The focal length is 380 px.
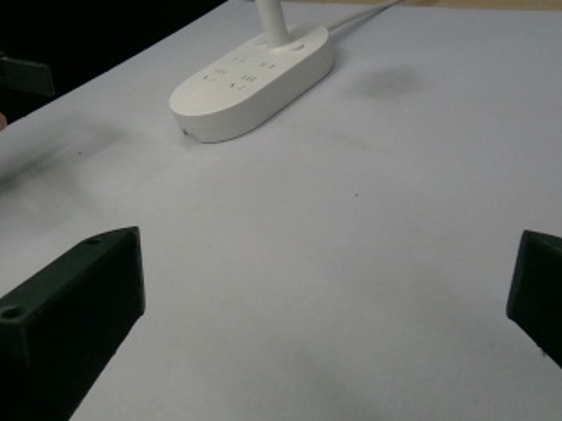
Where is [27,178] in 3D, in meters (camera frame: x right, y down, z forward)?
(-0.260, -0.033, 0.392)

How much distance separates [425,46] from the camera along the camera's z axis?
14.22 inches

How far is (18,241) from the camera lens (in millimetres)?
315

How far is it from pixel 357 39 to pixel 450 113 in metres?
0.18

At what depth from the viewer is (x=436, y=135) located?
0.27 meters

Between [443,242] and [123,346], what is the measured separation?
185 mm

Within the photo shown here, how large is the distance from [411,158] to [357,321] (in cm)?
12.5

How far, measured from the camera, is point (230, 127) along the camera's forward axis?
0.33 m

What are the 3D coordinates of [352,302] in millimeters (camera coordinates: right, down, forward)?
(36, 47, 194)

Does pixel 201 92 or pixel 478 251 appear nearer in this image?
pixel 478 251

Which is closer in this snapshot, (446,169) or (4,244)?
(446,169)

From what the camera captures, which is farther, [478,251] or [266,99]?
[266,99]

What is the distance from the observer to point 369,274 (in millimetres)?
203

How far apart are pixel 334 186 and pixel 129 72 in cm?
41.3

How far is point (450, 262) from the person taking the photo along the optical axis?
19.4cm

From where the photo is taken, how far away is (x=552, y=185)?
210 millimetres

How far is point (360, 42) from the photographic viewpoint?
404mm
